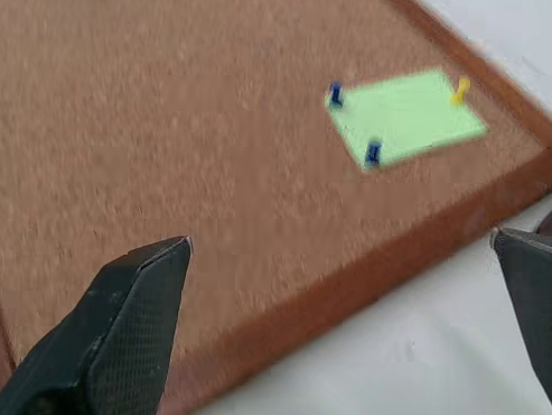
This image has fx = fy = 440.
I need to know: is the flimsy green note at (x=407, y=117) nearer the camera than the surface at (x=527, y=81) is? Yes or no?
yes
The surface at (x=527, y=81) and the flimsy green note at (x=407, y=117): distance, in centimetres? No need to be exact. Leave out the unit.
10
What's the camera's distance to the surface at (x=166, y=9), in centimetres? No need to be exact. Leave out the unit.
27
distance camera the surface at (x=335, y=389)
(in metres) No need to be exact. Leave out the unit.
0.17
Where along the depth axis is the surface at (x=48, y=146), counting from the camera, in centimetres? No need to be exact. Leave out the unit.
22
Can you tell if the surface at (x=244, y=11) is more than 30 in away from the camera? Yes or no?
no
